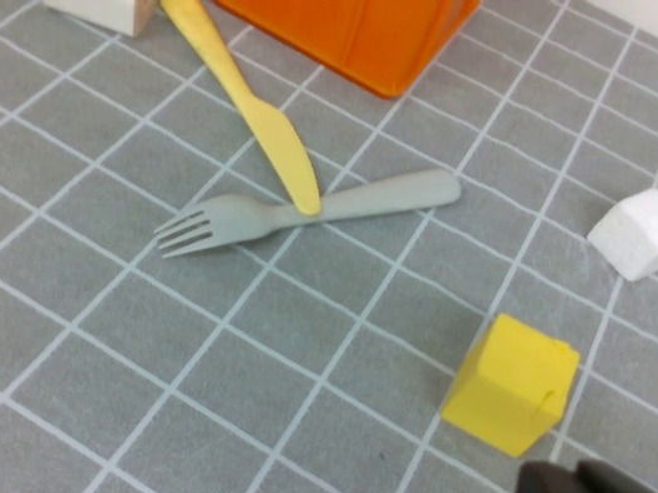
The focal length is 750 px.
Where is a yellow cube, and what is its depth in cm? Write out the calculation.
Pixel: (512, 384)
Edges: (485, 442), (541, 332)
Apparent span = √((541 − 485)² + (442 − 332)²) = 123 px
True span ≈ 5.0 cm
Distance from the camera = focal length × true span ÷ apparent span = 750 × 5.0 ÷ 123 = 30.5 cm
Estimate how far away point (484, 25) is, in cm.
47.0
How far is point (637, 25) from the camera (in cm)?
50.1
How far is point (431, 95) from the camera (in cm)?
42.4
